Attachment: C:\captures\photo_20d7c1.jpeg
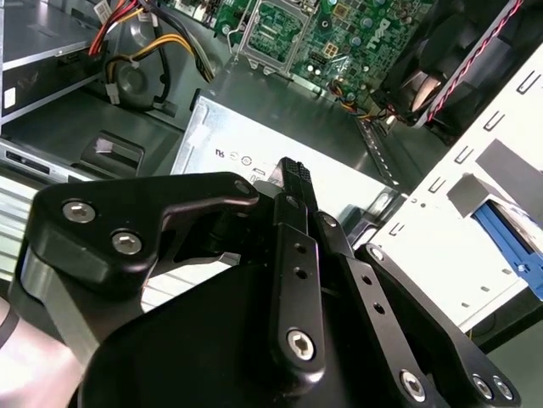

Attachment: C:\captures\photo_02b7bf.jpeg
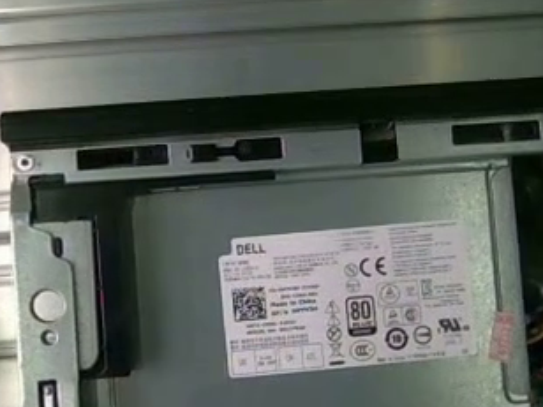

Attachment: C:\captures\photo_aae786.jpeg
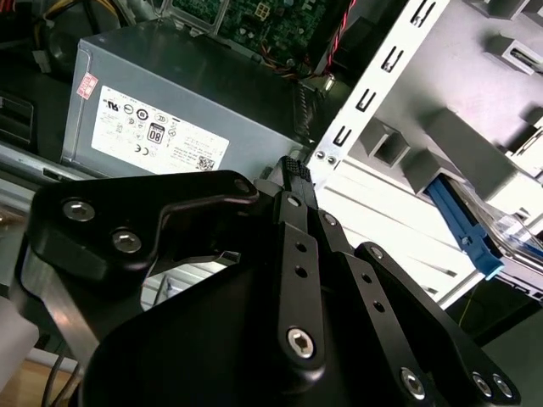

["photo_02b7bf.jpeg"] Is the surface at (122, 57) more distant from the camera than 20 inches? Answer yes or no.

no

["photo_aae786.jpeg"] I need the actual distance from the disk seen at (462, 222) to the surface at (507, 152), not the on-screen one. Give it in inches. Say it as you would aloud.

five inches

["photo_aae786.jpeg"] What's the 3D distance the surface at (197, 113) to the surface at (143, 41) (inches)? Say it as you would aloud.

three inches

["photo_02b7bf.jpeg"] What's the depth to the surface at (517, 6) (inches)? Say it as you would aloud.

sixteen inches

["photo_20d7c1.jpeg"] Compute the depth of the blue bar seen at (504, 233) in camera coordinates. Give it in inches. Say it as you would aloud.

thirteen inches

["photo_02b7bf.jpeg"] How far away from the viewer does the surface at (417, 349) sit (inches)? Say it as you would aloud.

nine inches

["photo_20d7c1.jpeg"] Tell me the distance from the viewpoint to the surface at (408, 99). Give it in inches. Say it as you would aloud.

nine inches

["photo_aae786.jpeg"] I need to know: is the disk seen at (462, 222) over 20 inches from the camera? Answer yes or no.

no

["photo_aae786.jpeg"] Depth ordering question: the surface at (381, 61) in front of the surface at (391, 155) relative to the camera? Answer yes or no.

yes

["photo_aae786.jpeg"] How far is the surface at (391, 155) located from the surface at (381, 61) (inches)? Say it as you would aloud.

seven inches

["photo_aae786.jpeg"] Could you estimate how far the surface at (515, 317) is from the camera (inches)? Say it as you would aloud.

sixty-five inches

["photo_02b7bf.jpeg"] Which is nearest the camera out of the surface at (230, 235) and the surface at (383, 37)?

the surface at (230, 235)

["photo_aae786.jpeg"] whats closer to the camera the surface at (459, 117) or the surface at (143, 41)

the surface at (143, 41)

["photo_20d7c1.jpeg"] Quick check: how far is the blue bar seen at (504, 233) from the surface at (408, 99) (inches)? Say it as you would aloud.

seven inches

